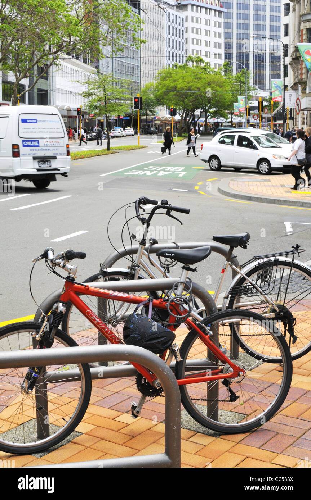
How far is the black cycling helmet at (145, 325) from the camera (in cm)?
343.4
